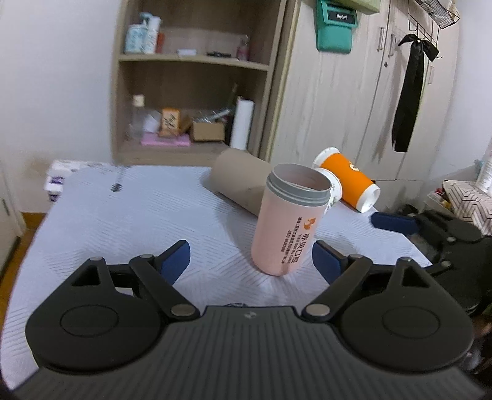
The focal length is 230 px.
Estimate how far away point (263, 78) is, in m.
0.679
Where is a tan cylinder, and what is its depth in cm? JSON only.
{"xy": [238, 175], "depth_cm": 31.8}
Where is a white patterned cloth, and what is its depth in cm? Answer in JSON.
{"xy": [161, 206], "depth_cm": 31.4}
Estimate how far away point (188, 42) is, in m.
0.745
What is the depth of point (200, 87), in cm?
86.2
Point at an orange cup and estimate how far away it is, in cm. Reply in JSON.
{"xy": [361, 192], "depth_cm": 38.3}
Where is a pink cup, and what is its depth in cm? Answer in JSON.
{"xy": [296, 196], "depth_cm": 18.7}
